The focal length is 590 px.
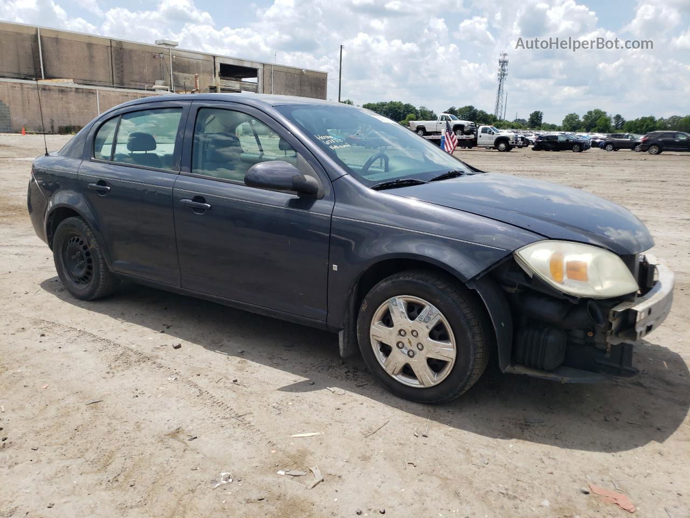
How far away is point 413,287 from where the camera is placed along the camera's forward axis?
333 centimetres

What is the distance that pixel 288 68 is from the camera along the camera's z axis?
7744 cm

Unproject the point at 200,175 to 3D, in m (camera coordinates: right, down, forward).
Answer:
(-1.04, -0.60, 4.27)

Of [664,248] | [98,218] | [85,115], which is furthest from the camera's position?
[85,115]

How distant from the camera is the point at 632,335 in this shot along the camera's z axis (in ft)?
10.1

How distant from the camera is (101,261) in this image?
5.00 metres

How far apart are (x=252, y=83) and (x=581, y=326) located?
77206 millimetres

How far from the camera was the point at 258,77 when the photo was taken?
73.4m

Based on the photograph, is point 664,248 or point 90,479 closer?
point 90,479

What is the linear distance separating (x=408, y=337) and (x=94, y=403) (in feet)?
6.11

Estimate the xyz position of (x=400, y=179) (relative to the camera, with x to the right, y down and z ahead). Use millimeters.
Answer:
(360, -519, 3865)

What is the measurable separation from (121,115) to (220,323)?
194 cm

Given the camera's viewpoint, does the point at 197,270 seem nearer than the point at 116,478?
No

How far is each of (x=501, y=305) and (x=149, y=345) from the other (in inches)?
102

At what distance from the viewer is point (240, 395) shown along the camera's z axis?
358cm

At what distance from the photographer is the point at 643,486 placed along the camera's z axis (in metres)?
2.75

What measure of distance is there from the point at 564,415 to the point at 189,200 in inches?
111

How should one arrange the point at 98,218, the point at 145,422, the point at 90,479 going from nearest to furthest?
the point at 90,479 → the point at 145,422 → the point at 98,218

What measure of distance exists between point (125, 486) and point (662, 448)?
2.67 meters

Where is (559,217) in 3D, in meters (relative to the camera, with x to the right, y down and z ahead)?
(1.21, -0.23, 3.35)

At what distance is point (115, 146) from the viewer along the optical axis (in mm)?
4922

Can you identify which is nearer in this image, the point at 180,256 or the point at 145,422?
the point at 145,422

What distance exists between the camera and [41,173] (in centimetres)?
533
